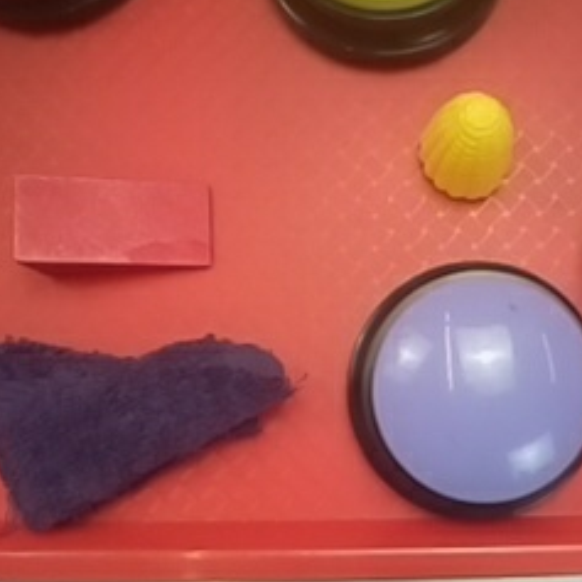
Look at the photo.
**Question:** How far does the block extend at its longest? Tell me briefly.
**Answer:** Roughly 64 mm at its longest.

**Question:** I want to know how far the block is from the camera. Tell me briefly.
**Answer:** Maybe 272 mm.

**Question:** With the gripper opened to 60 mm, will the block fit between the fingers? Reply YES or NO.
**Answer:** YES

